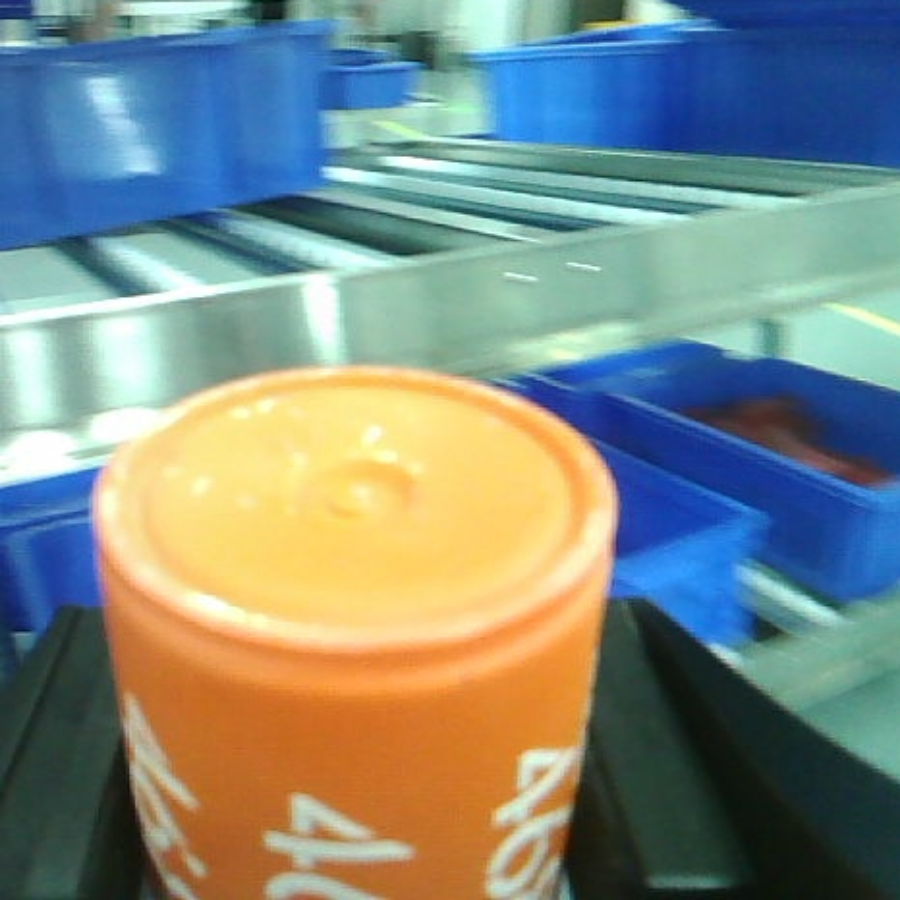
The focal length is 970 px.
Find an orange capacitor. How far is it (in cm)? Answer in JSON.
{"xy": [354, 613], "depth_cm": 7.4}
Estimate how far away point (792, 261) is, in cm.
87.5
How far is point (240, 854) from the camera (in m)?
0.08
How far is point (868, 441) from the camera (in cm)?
151.9
